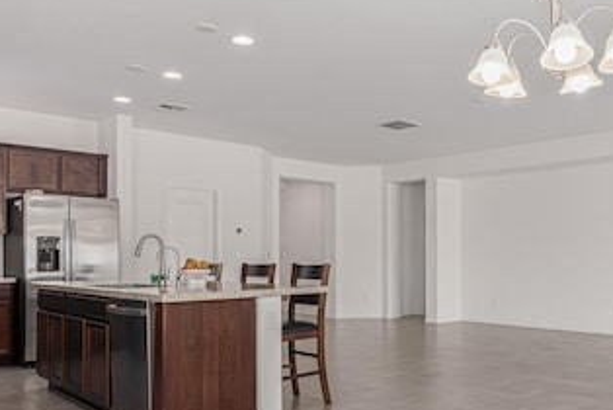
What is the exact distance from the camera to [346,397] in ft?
15.7

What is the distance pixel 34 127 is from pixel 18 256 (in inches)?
63.9

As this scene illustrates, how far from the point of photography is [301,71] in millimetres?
5463

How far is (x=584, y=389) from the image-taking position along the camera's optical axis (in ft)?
15.5

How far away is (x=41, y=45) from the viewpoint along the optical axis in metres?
5.15

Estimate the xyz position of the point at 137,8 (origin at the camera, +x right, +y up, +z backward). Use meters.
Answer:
(-1.05, 1.25, -4.27)

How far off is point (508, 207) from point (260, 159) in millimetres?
3919

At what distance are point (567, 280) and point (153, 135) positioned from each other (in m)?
6.05

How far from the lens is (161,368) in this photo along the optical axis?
3.63 meters

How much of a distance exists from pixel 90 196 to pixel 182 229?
1.41 m

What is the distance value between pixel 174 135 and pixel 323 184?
11.2ft

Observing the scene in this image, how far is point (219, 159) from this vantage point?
350 inches

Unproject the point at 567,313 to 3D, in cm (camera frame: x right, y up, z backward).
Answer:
(383, -159, -839)

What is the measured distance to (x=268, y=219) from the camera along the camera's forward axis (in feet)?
32.4

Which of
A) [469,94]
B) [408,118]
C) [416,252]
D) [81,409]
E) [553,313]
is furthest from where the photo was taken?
[416,252]

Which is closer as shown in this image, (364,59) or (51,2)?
(51,2)

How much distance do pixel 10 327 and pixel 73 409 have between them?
2.30 meters

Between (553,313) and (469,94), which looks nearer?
(469,94)

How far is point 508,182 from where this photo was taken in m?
9.38

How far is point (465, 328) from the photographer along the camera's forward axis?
8856mm

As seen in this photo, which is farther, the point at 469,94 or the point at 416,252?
the point at 416,252

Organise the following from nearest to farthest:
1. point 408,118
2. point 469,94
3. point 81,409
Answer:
point 81,409, point 469,94, point 408,118

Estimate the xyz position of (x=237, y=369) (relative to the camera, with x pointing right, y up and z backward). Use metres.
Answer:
(-0.42, -1.05, -3.90)
